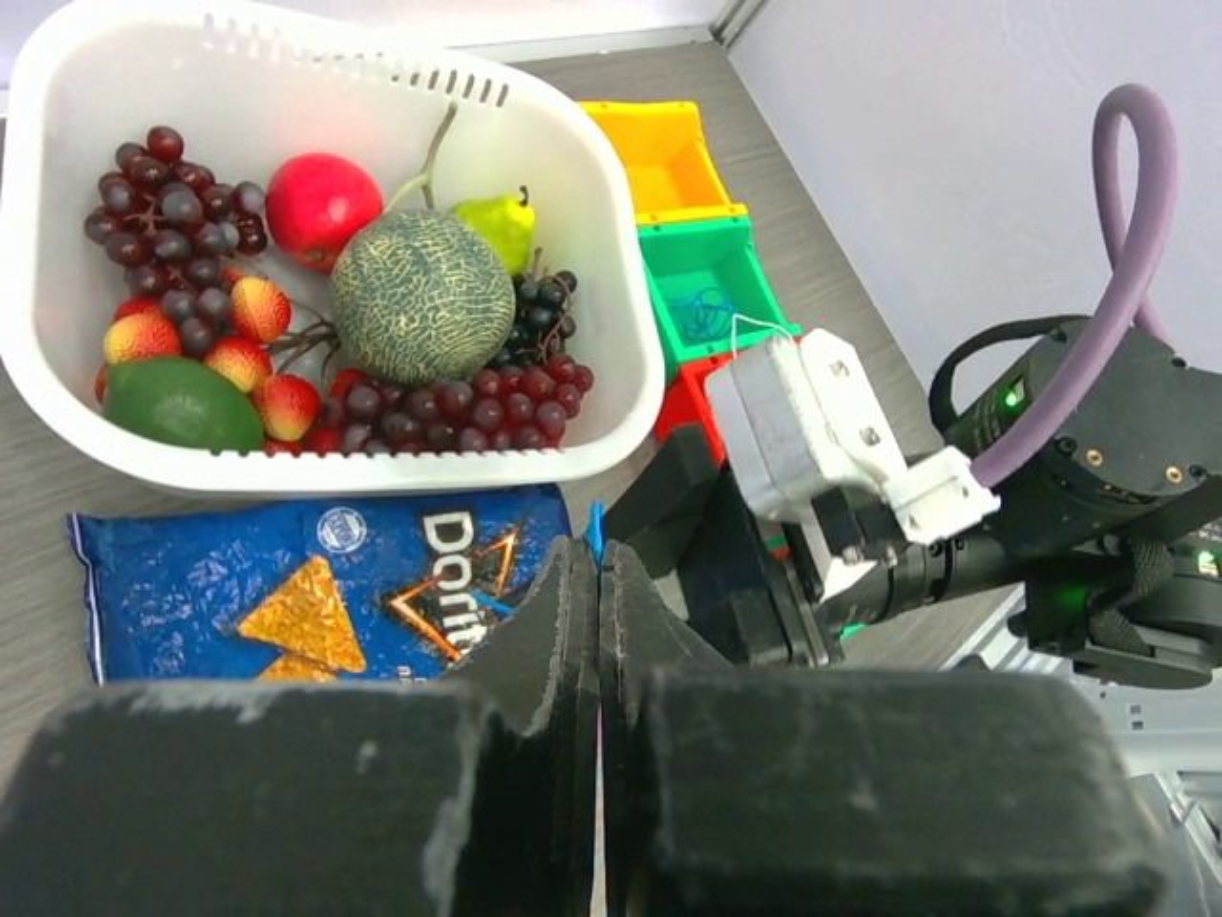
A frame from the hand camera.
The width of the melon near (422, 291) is 11.4 cm.
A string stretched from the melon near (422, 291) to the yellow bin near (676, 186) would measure 38.9 cm.
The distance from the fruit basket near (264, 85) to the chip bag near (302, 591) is 31.3 cm.
